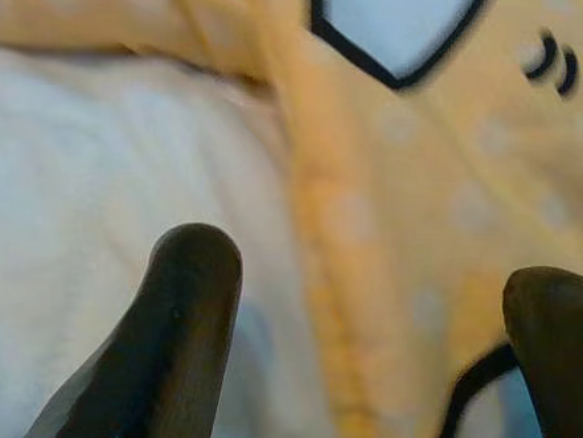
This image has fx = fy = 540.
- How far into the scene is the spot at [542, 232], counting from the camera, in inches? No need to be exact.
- Approximately 5 in.
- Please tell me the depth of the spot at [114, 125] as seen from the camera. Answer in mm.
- Approximately 159 mm.
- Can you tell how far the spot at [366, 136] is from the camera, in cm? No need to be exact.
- Approximately 12 cm.
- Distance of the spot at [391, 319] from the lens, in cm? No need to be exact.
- Approximately 11 cm.
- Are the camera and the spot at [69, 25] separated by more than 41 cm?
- No.
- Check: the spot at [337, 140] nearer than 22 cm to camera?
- Yes.
